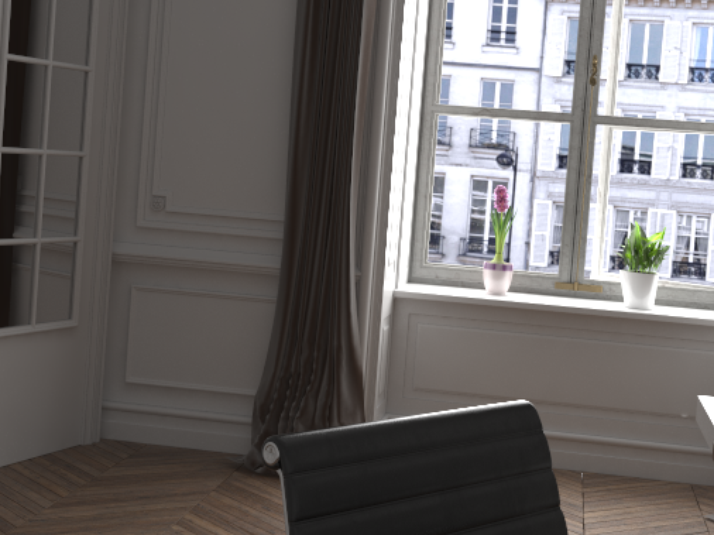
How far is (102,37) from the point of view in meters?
4.91

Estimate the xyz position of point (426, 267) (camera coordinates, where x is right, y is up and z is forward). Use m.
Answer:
(0.32, 0.00, 5.64)

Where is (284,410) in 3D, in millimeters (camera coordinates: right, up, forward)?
(-285, -558, 4937)

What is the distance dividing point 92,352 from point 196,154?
0.90 m

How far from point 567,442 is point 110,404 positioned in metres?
1.91

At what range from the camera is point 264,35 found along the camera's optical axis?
5.01 meters

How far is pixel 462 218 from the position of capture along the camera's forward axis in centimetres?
843

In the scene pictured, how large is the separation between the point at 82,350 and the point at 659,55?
186 inches

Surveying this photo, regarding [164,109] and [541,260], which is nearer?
[164,109]

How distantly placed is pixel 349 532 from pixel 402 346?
3.94m

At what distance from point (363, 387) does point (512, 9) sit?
4.13 m

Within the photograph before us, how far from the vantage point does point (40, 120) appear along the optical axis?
4.65 metres

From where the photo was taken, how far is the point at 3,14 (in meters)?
4.40

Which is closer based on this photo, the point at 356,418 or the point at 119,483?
the point at 119,483

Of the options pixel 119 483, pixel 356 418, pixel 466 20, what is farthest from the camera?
pixel 466 20

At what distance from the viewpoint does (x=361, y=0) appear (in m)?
4.85

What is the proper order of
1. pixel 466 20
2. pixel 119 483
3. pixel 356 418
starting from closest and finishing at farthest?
pixel 119 483 → pixel 356 418 → pixel 466 20

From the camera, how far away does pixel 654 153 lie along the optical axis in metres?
8.22

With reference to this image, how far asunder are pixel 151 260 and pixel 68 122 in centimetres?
67

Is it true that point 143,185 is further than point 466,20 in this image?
No

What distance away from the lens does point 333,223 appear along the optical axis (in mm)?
4898

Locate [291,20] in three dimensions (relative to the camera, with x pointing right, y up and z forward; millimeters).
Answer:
(-264, 996, 4989)

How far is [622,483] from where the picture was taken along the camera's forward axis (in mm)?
5103
